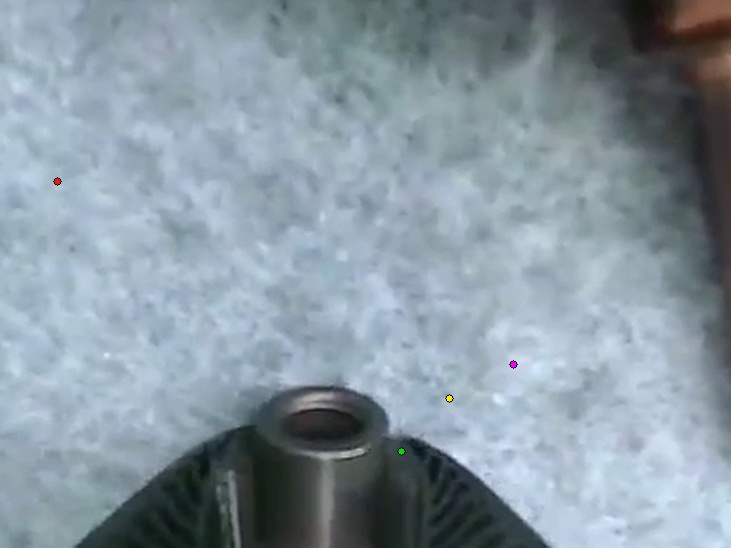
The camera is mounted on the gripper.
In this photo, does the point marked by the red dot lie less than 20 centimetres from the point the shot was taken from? Yes
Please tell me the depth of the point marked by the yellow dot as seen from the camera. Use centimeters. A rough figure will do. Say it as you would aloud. Twelve centimetres
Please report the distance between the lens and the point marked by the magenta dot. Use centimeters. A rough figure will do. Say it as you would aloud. Eleven centimetres
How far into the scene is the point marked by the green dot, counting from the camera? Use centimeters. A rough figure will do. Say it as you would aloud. Eleven centimetres
